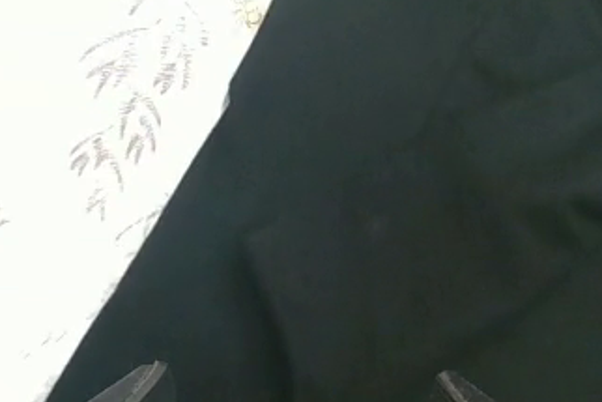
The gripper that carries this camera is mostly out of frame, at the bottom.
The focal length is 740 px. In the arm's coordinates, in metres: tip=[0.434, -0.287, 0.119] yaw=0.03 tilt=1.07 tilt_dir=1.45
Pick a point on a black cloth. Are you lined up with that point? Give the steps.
Black cloth: pixel (481, 98)
Spot straight below the gripper: (223, 401)
Error right in the picture ≈ 0.095 m
Error up in the picture ≈ 0.115 m
Picture right, in the arm's axes = (cos(yaw), sin(yaw)) = (cos(0.03), sin(0.03)) = (1.000, 0.030)
Picture up, in the arm's axes = (-sin(yaw), cos(yaw)) = (-0.030, 1.000)
Move = error right × picture right + error up × picture up = 0.095 × (1.000, 0.030) + 0.115 × (-0.030, 1.000) = (0.092, 0.118) m
New position = tip + move = (0.434, -0.287) + (0.092, 0.118) = (0.526, -0.169) m
Length of the move = √(0.092² + 0.118²) = 0.150 m
Lined up (within 0.02 m)? 0.150 ≥ 0.02, so no
